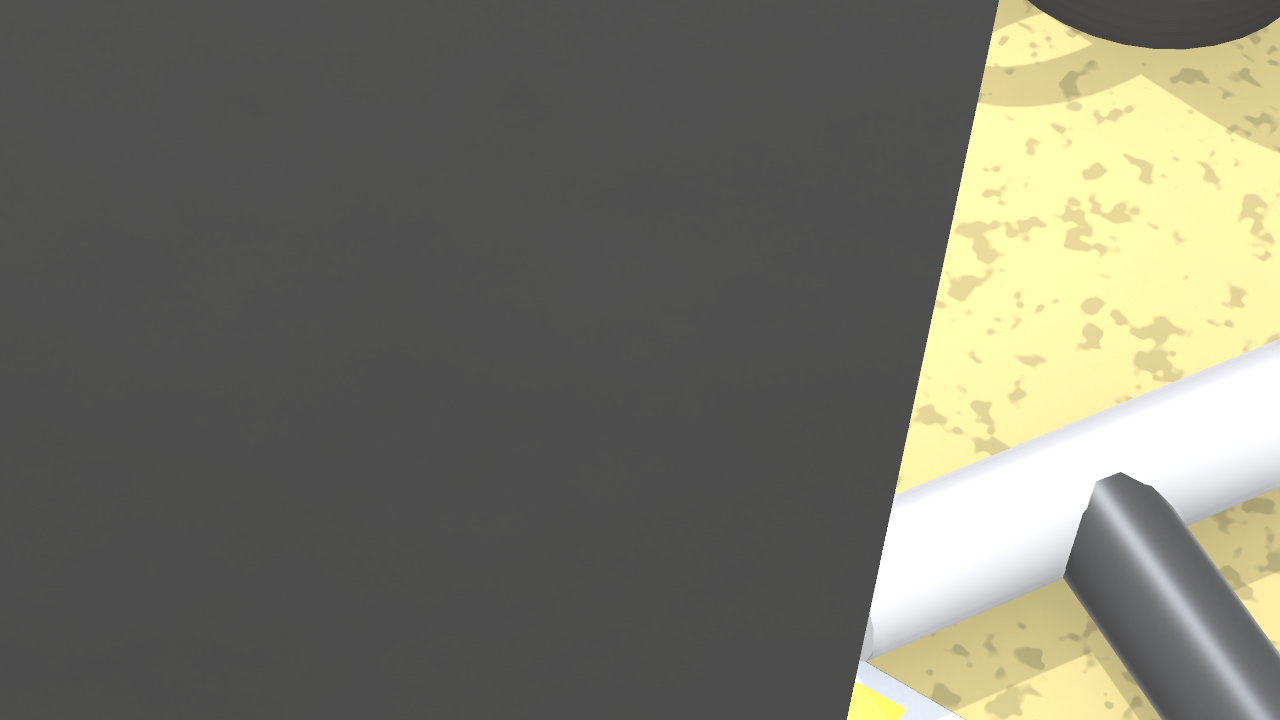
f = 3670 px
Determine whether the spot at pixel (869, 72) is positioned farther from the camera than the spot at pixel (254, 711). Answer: No
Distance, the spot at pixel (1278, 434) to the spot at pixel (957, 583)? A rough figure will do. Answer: Approximately 0.07 m
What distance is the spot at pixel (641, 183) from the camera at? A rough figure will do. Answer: Approximately 0.45 m
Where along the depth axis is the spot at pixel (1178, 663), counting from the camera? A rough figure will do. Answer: Approximately 0.68 m
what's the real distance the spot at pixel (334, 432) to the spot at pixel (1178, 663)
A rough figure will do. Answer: Approximately 0.24 m
